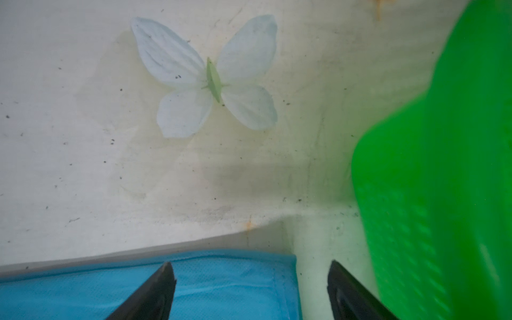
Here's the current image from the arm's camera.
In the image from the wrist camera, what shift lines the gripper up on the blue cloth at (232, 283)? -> 1.5 centimeters left, 4.4 centimeters down
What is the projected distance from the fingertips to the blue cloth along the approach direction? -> 2.1 centimeters
